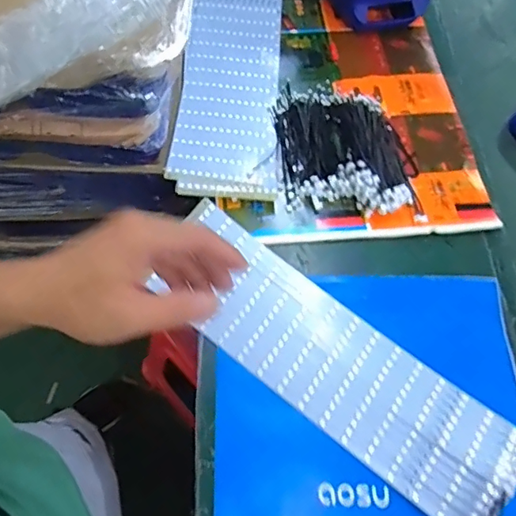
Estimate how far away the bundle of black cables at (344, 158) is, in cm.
69.1
